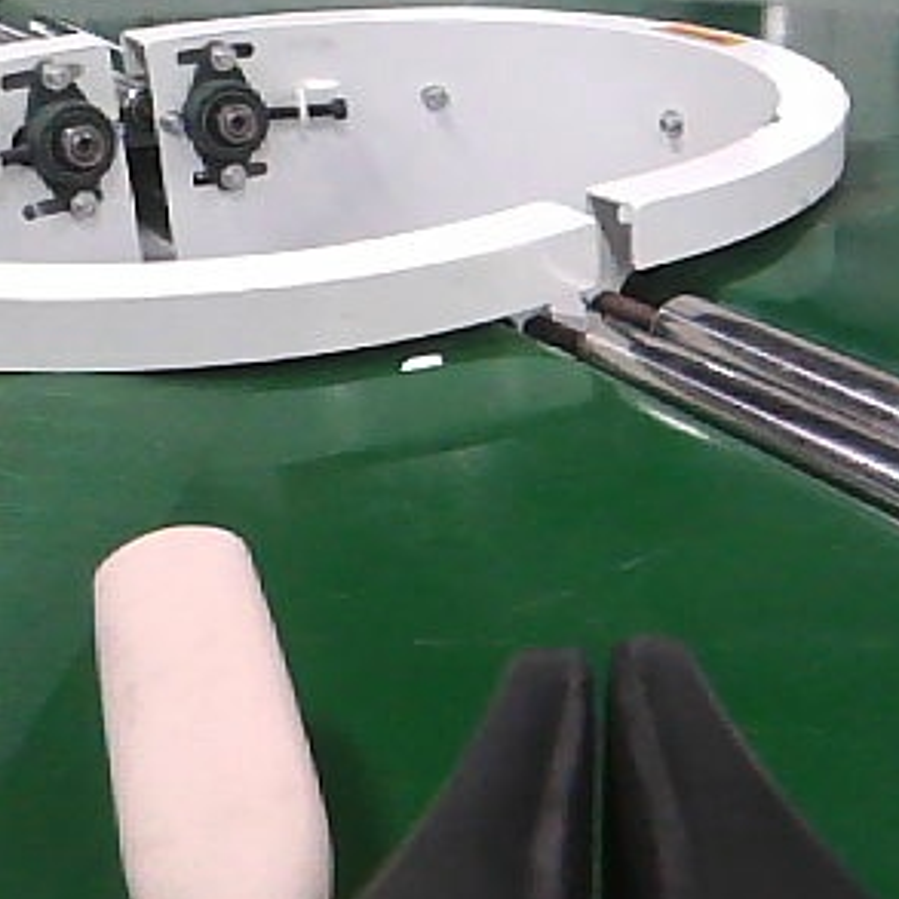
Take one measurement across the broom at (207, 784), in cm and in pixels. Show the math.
True size: about 3.9 cm
Endpoints: (116, 803), (314, 764)
Size in the image = sqrt((314 - 116)^2 + (803 - 764)^2) = 202 px
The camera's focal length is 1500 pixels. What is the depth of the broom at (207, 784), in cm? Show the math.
Depth = focal length * true size / size in the image = 1500 * 3.9 / 202 = 29.0 cm
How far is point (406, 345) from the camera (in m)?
0.637
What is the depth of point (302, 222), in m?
1.147
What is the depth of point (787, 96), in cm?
86.9
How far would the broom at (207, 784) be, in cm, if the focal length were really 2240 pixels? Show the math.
Depth = focal length * true size / size in the image = 2240 * 3.9 / 202 = 43.2 cm
